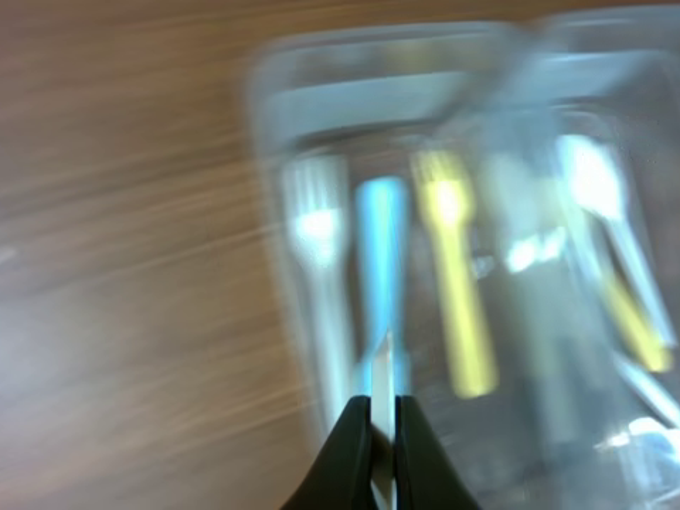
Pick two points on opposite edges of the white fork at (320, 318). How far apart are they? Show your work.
Real size ≈ 16.2 cm
Opposite edges: (314, 155), (325, 418)
Apparent size = sqrt((325 - 314)^2 + (418 - 155)^2) = 263 px
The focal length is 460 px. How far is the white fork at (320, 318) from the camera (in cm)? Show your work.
Depth = focal length * real size / apparent size = 460 * 16.2 / 263 = 28.3 cm
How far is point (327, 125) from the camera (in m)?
0.294
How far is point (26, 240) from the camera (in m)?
0.246
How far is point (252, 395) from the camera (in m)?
0.265
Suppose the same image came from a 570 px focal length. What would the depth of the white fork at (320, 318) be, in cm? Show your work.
Depth = focal length * real size / apparent size = 570 * 16.2 / 263 = 35.1 cm
